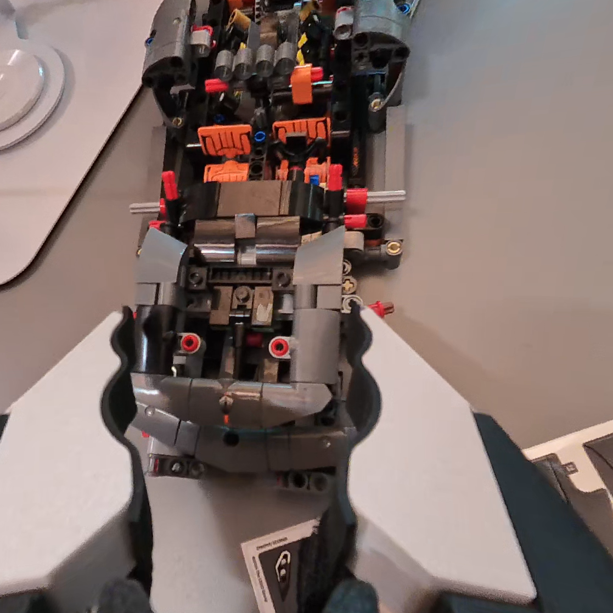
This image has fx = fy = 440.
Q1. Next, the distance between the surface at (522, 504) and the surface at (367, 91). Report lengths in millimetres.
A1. About 185 mm.

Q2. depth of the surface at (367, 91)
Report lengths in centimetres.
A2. About 21.2 cm.

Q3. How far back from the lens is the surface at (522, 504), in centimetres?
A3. About 7.4 cm.

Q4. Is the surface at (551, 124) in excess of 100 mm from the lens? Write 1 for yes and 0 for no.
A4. 1

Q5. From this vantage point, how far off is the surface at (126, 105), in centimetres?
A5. About 25.1 cm.

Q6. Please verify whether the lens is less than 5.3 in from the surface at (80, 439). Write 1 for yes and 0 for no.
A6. 1

